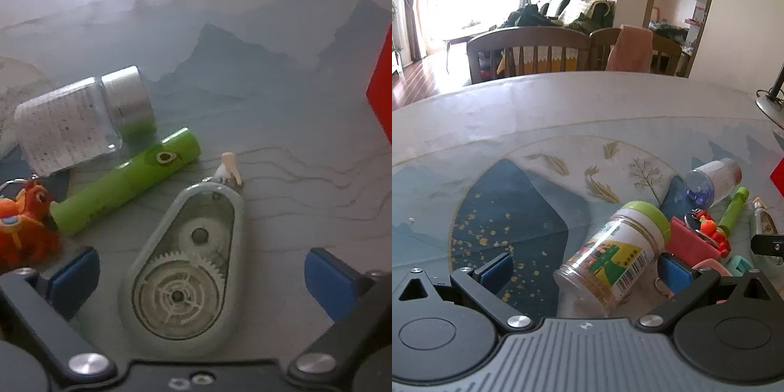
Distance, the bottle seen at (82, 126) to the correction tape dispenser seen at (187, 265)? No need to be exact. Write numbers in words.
Eight centimetres.
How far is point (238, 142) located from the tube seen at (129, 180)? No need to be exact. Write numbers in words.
Six centimetres.
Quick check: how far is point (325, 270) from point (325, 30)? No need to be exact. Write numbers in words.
Twenty centimetres.
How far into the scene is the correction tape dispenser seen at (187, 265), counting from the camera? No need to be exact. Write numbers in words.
Sixteen centimetres.
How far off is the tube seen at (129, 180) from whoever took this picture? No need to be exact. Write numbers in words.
Eighteen centimetres.
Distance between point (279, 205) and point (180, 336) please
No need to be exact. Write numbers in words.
Eight centimetres.
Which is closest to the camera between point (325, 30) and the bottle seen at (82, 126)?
The bottle seen at (82, 126).
